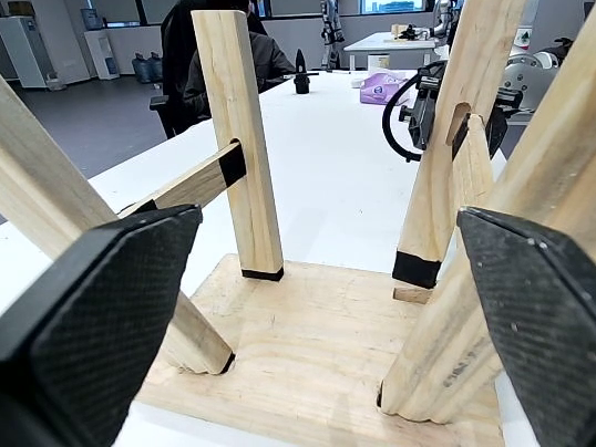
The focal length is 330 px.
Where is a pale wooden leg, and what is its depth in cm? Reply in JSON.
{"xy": [222, 31], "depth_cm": 23.3}
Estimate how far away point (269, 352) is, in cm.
23.6
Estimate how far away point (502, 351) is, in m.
0.08
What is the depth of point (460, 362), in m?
0.15
